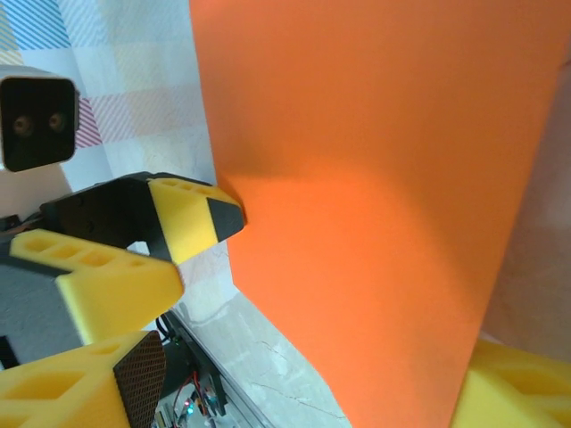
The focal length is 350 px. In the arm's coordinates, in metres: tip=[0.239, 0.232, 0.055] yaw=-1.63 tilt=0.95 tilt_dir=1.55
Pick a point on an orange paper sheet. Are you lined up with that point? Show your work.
Orange paper sheet: at (376, 125)
Spot straight below the gripper: (403, 279)
Error right in the picture ≈ -0.018 m
Error up in the picture ≈ 0.048 m
Picture right, in the arm's axes = (cos(yaw), sin(yaw)) = (cos(-1.63), sin(-1.63)) = (-0.059, -0.998)
Picture up, in the arm's axes = (-sin(yaw), cos(yaw)) = (0.998, -0.059)
Move = error right · picture right + error up · picture up = -0.018 · (-0.059, -0.998) + 0.048 · (0.998, -0.059) = (0.049, 0.015) m
New position = tip + move = (0.239, 0.232) + (0.049, 0.015) = (0.288, 0.247) m
Distance to move = √(0.049² + 0.015²) = 0.051 m
Lined up (within 0.02 m)? 0.051 ≥ 0.02, so no
